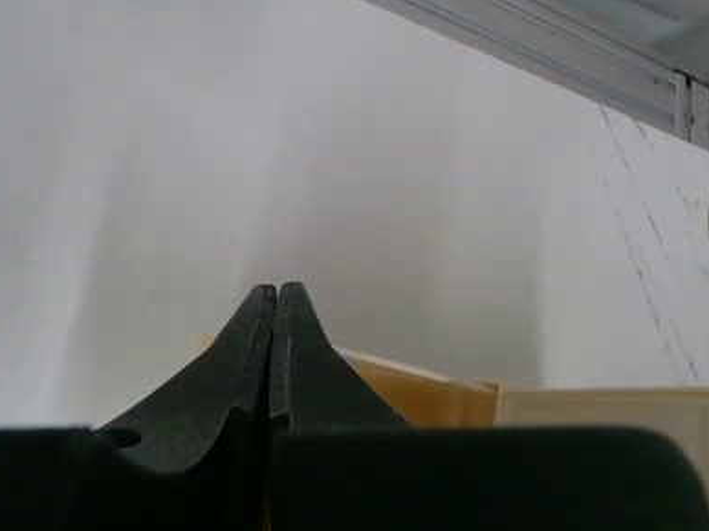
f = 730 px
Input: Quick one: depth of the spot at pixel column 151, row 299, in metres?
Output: The camera is 0.354m from the spot at pixel column 151, row 299.
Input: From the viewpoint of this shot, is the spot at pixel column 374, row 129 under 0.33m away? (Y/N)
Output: N
